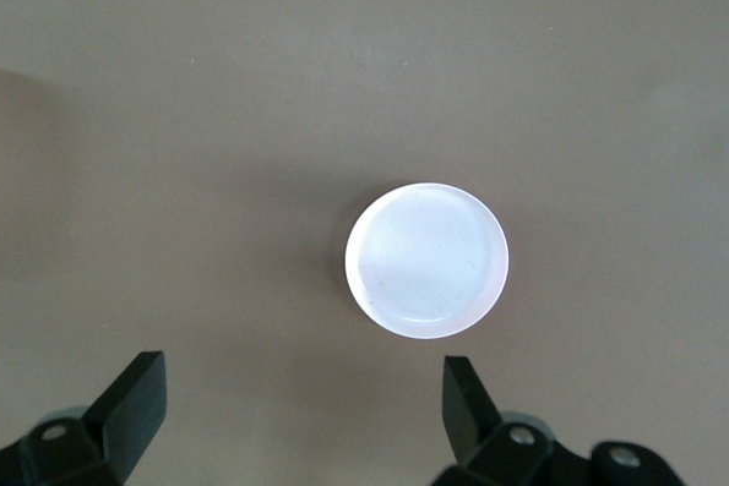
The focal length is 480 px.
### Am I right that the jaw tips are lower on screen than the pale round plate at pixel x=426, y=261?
Yes.

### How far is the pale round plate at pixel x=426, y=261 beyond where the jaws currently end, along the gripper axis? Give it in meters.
Around 0.386 meters to go.

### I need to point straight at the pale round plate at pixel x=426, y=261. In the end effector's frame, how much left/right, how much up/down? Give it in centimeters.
Move the gripper 11.6 centimeters to the right and 6.4 centimeters down.

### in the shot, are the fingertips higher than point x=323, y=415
Yes.

